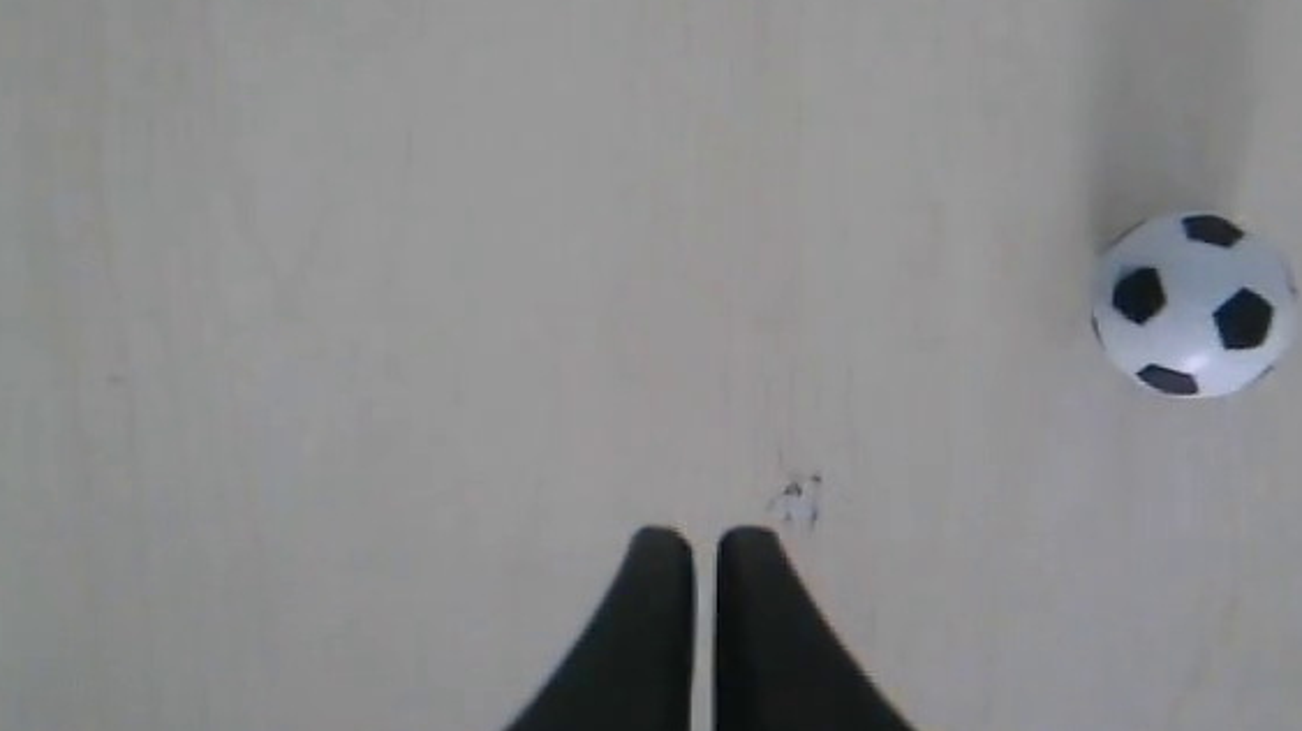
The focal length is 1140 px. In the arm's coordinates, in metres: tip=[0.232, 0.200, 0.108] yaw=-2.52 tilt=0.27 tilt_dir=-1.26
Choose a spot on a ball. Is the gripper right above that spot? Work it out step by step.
Ball: pixel (1192, 304)
Going straight down, the gripper lands at: (663, 408)
Offset right in the image ≈ 0.090 m
Offset up in the image ≈ 0.026 m
Image right, in the arm's axes = (cos(yaw), sin(yaw)) = (cos(-2.52), sin(-2.52)) = (-0.813, -0.582)
Image up, in the arm's axes = (-sin(yaw), cos(yaw)) = (0.582, -0.813)
Move = offset right × image right + offset up × image up = 0.090 × (-0.813, -0.582) + 0.026 × (0.582, -0.813) = (-0.058, -0.074) m
Goal = tip + move = (0.232, 0.200) + (-0.058, -0.074) = (0.174, 0.126) m
Length of the move = √((-0.058)² + (-0.074)²) = 0.094 m
Lined up (within 0.02 m)? 0.094 ≥ 0.02, so no
